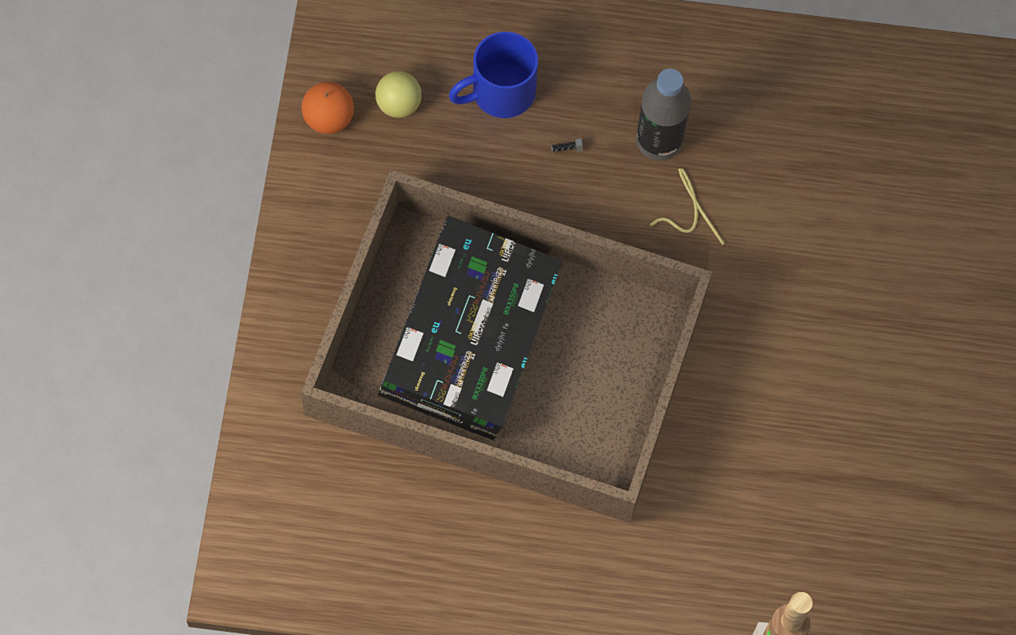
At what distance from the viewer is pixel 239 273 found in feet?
11.923

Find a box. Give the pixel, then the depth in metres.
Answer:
(471, 328), 2.651 metres

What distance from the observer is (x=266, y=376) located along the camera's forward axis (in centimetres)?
269.9

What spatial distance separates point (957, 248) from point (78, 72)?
162.2cm

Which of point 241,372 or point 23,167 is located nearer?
point 241,372

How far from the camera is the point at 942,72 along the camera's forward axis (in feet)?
9.429

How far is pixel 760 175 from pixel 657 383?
1.007ft

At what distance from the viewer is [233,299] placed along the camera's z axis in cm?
361.7

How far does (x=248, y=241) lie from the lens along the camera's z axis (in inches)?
143.91

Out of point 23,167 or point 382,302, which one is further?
point 23,167

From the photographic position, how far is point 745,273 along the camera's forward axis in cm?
276.3

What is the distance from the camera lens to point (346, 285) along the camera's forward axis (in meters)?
2.664

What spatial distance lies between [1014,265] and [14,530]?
5.154ft

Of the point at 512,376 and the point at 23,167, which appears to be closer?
the point at 512,376

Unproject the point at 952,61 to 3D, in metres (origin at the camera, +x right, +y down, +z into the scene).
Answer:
(0.559, -0.322, 2.880)

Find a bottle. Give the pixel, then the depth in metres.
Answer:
(663, 116), 2.715 metres

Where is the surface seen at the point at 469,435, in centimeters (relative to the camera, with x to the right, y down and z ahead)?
(-4.5, 13.7, 267.4)

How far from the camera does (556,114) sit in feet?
9.316

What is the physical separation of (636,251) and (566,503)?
307 mm
